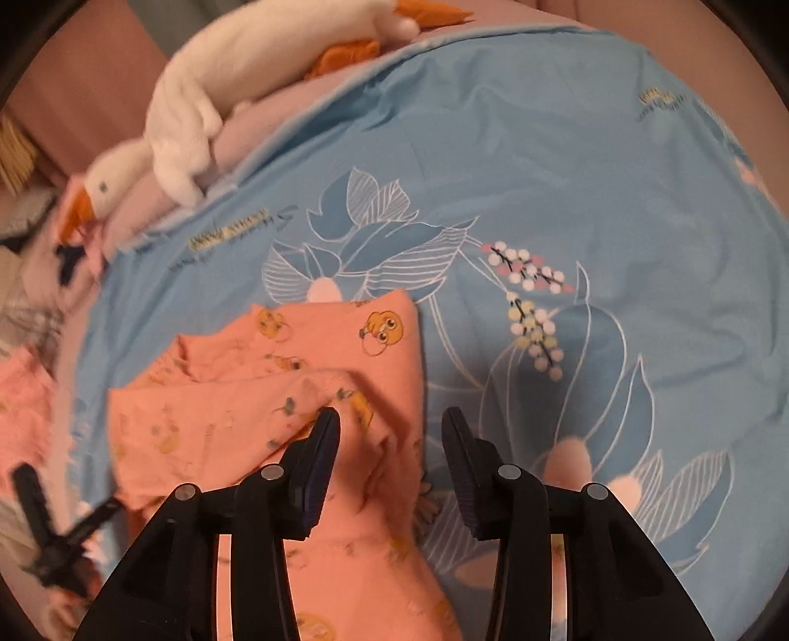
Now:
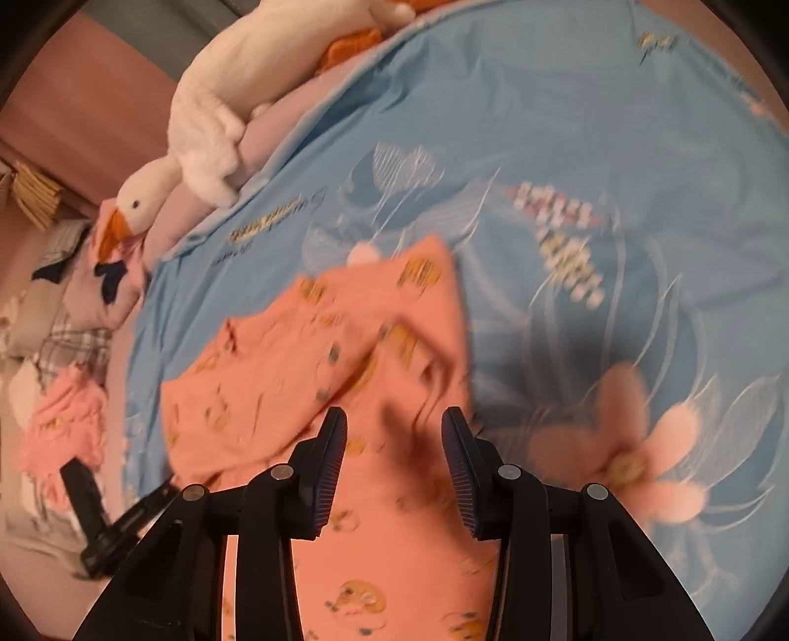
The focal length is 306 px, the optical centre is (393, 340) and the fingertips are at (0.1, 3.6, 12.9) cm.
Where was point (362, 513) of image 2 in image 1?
[311, 554]
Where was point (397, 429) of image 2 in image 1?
[349, 483]
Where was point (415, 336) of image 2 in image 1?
[372, 396]
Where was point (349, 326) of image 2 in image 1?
[305, 372]
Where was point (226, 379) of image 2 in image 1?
[176, 399]
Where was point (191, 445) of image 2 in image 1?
[138, 462]
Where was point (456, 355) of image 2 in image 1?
[411, 421]
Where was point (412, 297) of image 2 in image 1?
[373, 353]
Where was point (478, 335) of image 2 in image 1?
[432, 401]
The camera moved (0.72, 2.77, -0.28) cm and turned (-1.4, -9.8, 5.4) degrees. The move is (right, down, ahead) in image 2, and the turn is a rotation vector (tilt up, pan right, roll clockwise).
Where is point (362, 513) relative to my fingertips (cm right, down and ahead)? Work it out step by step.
Match in image 1: (311, 554)
Lens distortion: too large to triangulate
Depth ≈ 16.3 cm
Right of the camera ≈ -1.9 cm
Down from the camera ≈ 10.5 cm
From the fingertips = (right, down, depth) − fingertips = (-1.9, 10.5, 16.3) − (0.1, 3.6, 12.9) = (-2.0, 6.9, 3.4) cm
Is that point where the fingertips would close? no
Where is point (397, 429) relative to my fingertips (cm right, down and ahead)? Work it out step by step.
Match in image 1: (349, 483)
Lens distortion: too large to triangulate
Depth ≈ 16.8 cm
Right of the camera ≈ 0.2 cm
Down from the camera ≈ 5.1 cm
From the fingertips = (right, down, depth) − fingertips = (0.2, 5.1, 16.8) − (0.1, 3.6, 12.9) = (0.1, 1.5, 3.9) cm
Is that point where the fingertips would close? no
